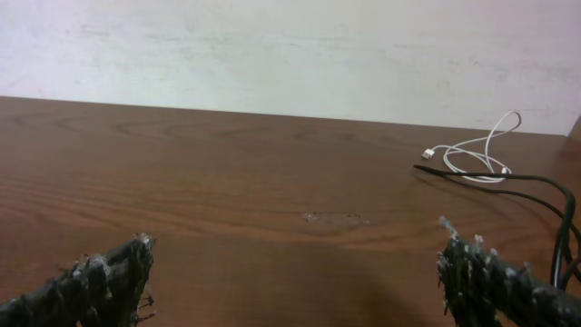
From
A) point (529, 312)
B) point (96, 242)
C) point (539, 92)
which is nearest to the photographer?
point (529, 312)

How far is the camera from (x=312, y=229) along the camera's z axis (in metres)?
0.34

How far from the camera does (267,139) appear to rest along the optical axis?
52.7cm

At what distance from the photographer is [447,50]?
1.768ft

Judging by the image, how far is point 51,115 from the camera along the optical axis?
567 mm

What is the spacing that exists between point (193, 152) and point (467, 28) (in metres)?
0.52

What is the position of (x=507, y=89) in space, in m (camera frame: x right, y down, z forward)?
(0.427, -0.142, 0.569)

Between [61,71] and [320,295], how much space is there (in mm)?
670

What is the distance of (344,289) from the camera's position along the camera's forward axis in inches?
10.93

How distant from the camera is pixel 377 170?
1.505ft

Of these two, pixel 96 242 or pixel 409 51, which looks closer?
pixel 96 242

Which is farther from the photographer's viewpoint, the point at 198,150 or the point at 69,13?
the point at 69,13

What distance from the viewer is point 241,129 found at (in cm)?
55.4

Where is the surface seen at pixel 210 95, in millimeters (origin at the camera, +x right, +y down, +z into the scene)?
(-160, -137, 610)

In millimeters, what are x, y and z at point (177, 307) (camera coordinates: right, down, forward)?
(-96, 127, 255)

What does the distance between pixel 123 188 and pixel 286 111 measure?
34.4 centimetres

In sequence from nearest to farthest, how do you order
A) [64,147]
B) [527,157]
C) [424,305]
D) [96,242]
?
[424,305], [96,242], [64,147], [527,157]

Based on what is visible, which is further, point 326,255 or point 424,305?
point 326,255

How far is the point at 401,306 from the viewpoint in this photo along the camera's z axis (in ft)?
0.87

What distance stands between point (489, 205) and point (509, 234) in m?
0.06

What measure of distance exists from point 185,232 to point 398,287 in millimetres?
230

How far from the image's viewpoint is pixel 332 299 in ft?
0.88

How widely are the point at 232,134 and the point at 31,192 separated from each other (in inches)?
11.55
